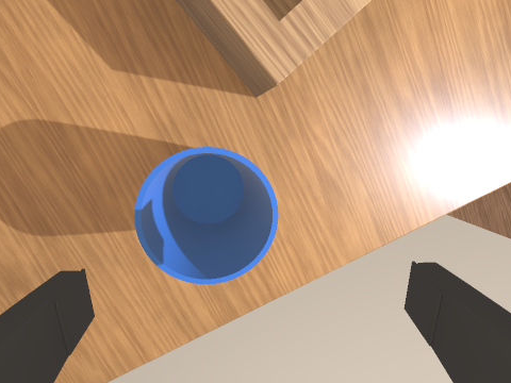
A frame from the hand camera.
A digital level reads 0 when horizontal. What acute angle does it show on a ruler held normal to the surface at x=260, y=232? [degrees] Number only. 4
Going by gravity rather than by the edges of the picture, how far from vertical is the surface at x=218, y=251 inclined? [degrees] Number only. 6
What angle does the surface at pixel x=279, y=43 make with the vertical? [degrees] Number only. 90
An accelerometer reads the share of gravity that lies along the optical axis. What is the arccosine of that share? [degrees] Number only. 14
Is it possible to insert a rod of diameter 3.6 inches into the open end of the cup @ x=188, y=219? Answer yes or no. no
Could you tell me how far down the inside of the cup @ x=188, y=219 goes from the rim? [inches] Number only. 2.4
